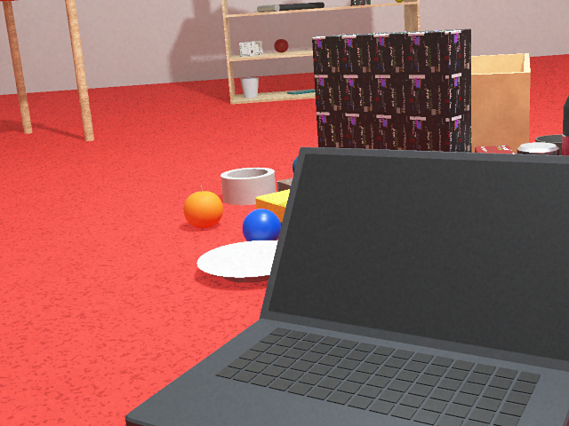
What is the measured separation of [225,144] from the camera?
197.0 centimetres

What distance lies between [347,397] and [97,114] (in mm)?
2425

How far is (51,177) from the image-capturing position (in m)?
1.68

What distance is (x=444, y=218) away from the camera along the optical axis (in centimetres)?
72.6

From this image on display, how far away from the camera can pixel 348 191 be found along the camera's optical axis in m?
0.79

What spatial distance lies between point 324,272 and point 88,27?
3.63m

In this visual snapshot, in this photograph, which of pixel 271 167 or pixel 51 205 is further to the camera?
pixel 271 167

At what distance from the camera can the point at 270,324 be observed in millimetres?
769

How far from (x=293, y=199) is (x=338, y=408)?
0.932 feet

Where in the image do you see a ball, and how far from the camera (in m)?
(261, 225), 1.033 m

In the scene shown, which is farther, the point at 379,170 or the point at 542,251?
the point at 379,170

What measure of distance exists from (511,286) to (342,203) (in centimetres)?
20.0

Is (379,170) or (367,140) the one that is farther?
(367,140)

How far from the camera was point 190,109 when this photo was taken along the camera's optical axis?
2.80 metres

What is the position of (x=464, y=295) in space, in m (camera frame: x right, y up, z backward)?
(0.171, -0.079, -0.692)

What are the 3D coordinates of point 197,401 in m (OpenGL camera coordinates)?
(-0.074, -0.161, -0.623)

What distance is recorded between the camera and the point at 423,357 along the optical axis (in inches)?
26.42

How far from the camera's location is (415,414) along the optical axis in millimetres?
579
